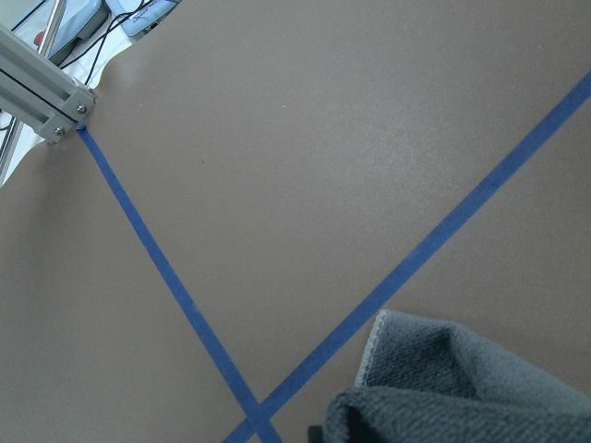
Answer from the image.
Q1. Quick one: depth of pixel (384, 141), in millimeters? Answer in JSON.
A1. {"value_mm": 279}

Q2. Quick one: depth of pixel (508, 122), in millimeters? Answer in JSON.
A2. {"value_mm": 246}

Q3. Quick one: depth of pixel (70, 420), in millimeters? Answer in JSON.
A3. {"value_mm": 300}

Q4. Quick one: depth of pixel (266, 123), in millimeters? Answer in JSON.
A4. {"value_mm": 335}

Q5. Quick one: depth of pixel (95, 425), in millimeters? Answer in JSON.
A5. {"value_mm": 288}

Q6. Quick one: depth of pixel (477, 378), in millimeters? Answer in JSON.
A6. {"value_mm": 188}

